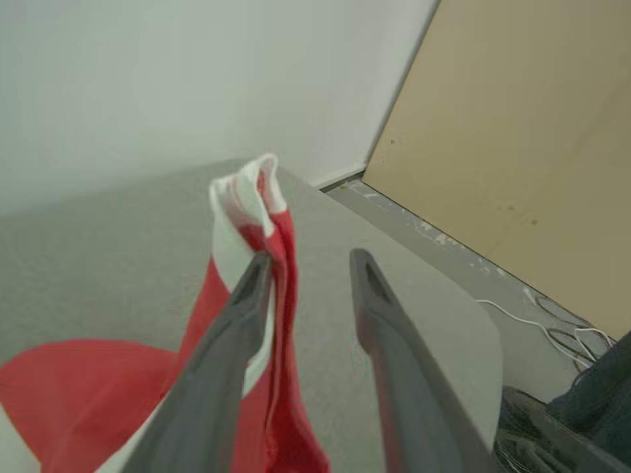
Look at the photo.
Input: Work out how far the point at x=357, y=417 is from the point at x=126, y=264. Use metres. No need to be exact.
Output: approx 0.27 metres
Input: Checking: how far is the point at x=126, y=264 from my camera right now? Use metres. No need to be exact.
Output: Roughly 0.31 metres from the viewpoint.
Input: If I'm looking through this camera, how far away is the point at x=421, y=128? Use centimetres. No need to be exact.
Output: Around 119 centimetres.
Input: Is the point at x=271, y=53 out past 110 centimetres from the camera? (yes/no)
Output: No.
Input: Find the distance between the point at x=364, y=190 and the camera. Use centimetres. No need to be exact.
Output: Its depth is about 145 centimetres.
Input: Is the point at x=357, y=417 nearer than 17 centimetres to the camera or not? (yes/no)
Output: No.
